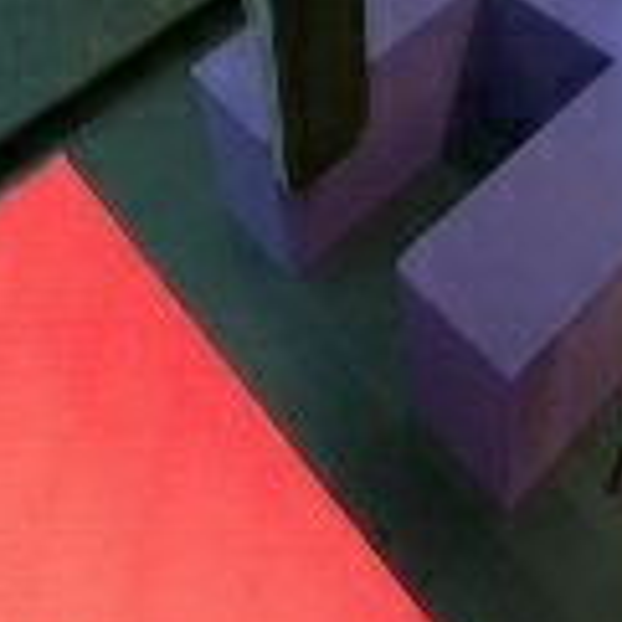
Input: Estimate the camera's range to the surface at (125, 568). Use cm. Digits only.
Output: 9.5
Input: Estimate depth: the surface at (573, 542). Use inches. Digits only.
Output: 5.7
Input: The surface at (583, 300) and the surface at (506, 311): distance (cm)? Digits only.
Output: 1.4
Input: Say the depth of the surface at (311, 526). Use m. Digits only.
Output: 0.093
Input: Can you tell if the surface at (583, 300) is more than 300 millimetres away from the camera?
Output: no
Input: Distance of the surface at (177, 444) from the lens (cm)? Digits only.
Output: 10.3
